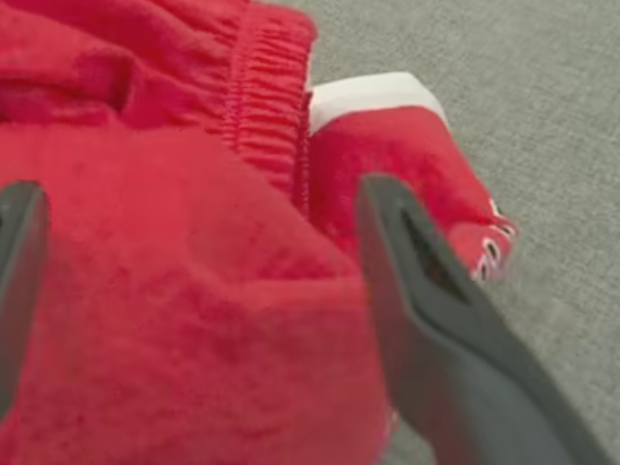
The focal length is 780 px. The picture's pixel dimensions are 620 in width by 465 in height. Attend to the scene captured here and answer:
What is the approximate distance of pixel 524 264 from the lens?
0.679 ft

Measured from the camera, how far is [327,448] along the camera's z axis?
126mm

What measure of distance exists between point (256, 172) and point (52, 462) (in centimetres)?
5.2

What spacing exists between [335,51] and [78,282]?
0.17 metres

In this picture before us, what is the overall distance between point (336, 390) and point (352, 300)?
1.4cm

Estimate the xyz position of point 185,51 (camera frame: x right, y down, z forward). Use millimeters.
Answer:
(-22, -33, 138)

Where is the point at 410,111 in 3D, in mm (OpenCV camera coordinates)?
(25, -30, 196)

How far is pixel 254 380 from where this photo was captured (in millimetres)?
116

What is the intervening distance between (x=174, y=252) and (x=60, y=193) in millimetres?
21

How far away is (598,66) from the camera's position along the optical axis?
259 mm

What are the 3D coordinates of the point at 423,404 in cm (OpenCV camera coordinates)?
(1.2, 1.8, 8.9)

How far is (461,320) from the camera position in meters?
0.09

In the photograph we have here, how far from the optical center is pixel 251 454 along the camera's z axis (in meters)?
0.12

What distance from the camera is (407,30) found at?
267 mm

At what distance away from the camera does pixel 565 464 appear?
7.4cm

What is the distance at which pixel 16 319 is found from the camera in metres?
0.09
